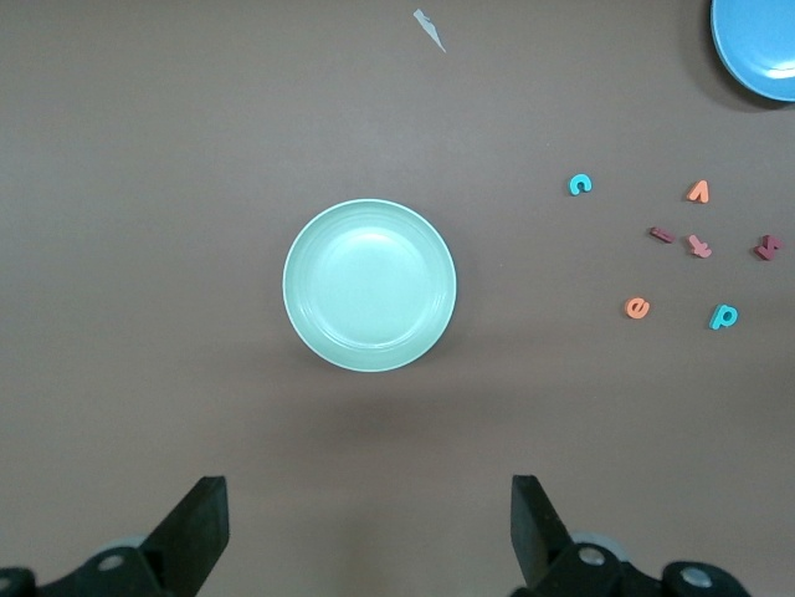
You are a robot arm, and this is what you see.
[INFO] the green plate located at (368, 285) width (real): 19.5 centimetres
